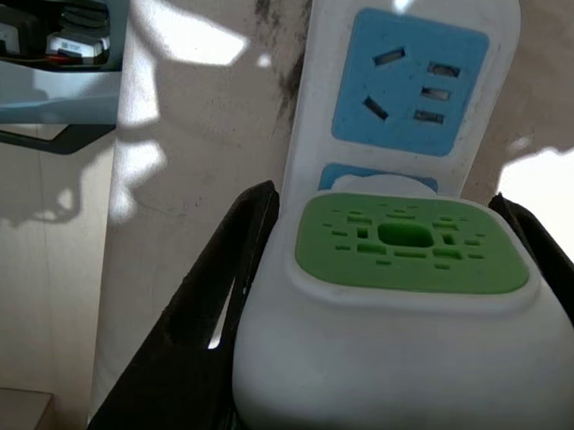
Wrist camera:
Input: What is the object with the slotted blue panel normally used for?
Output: Plugging in electrical devices
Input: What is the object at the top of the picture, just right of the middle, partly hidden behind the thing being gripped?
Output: A power strip
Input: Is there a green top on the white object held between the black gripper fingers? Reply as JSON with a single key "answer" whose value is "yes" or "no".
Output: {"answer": "yes"}
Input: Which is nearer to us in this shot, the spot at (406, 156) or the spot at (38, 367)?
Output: spot at (406, 156)
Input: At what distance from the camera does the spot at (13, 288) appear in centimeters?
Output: 120.8
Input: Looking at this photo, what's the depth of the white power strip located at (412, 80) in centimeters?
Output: 12.0
